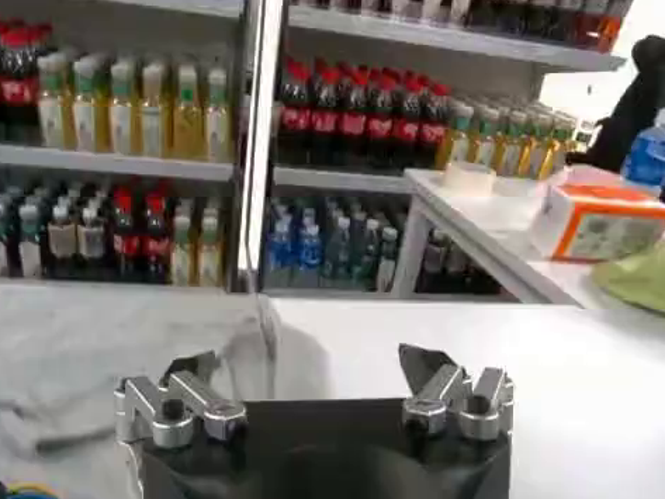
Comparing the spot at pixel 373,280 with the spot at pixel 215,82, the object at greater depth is the spot at pixel 373,280.
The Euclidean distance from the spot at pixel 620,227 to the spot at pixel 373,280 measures 73.1cm.
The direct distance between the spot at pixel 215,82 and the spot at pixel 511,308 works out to 83.9cm.
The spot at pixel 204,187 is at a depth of 132.0cm.
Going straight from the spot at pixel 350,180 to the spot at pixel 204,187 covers 44.2cm.
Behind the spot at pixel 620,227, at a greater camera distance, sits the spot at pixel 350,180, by 51.7cm.
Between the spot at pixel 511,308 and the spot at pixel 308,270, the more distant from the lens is the spot at pixel 308,270.
